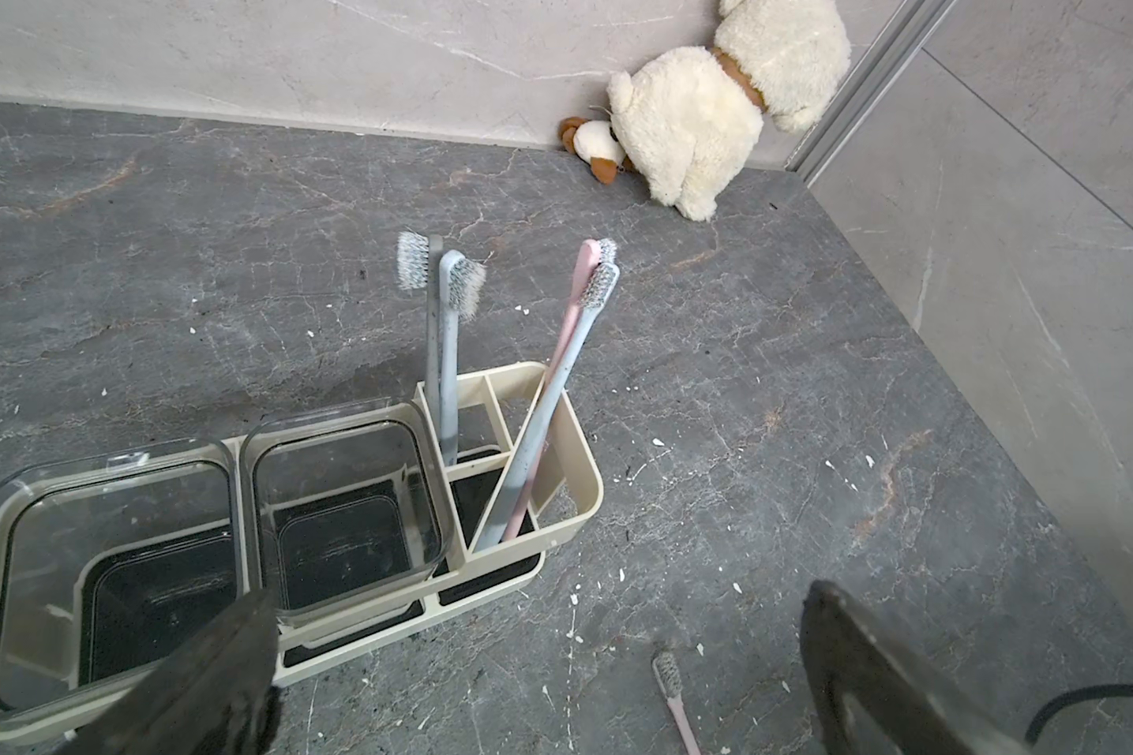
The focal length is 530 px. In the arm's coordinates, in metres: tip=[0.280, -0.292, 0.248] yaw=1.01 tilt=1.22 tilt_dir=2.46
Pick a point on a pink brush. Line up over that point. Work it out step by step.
Pink brush: at (592, 256)
Where the gripper would land: (397, 754)
Error right in the image ≈ 0.040 m
Error up in the image ≈ 0.156 m
Image right, in the arm's axes = (cos(yaw), sin(yaw)) = (cos(1.01), sin(1.01)) = (0.532, 0.847)
Image up, in the arm's axes = (-sin(yaw), cos(yaw)) = (-0.847, 0.532)
Move = error right × image right + error up × image up = 0.040 × (0.532, 0.847) + 0.156 × (-0.847, 0.532) = (-0.111, 0.117) m
New position = tip + move = (0.280, -0.292) + (-0.111, 0.117) = (0.169, -0.175) m
Distance to move = √((-0.111)² + 0.117²) = 0.161 m
Lined up before moving (within 0.02 m)? 0.161 ≥ 0.02, so no
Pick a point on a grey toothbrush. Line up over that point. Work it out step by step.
Grey toothbrush: at (665, 670)
Where the gripper would land: (397, 754)
Error right in the image ≈ 0.152 m
Error up in the image ≈ 0.040 m
Image right, in the arm's axes = (cos(yaw), sin(yaw)) = (cos(1.01), sin(1.01)) = (0.532, 0.847)
Image up, in the arm's axes = (-sin(yaw), cos(yaw)) = (-0.847, 0.532)
Move = error right × image right + error up × image up = 0.152 × (0.532, 0.847) + 0.040 × (-0.847, 0.532) = (0.047, 0.150) m
New position = tip + move = (0.280, -0.292) + (0.047, 0.150) = (0.327, -0.142) m
Distance to move = √(0.047² + 0.150²) = 0.157 m
Lined up before moving (within 0.02 m)? 0.157 ≥ 0.02, so no
